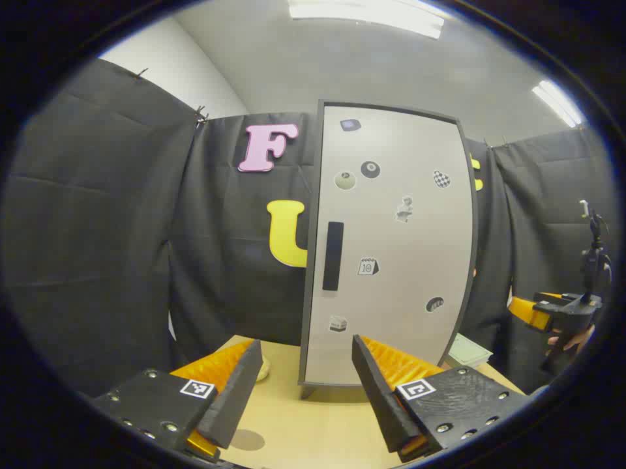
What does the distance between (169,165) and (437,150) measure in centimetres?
115.8

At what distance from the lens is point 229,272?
881 mm

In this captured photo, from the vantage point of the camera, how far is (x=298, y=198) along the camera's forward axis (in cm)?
91.7

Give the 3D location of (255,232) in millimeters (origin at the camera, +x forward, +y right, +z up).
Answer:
(902, -257, 9)

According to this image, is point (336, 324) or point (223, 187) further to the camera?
point (223, 187)

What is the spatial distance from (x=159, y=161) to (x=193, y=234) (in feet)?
1.573

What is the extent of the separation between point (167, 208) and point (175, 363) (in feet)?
3.235

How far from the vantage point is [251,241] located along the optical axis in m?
0.896

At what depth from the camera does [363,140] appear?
0.408 m

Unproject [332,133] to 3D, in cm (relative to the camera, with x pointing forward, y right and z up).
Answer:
(41.9, 4.5, 25.9)

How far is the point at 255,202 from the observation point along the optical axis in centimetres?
92.3

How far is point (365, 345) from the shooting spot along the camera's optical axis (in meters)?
0.122

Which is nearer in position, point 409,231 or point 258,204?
point 409,231

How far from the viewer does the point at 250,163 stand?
954 mm

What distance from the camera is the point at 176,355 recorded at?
779 millimetres

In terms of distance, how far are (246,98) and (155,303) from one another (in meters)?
2.798

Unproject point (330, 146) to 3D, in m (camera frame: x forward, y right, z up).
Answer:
(0.416, 0.040, 0.217)

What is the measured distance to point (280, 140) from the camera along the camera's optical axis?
38.16 inches

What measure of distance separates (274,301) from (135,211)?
801 millimetres

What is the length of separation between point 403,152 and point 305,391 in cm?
85.6

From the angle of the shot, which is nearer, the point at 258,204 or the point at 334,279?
the point at 334,279
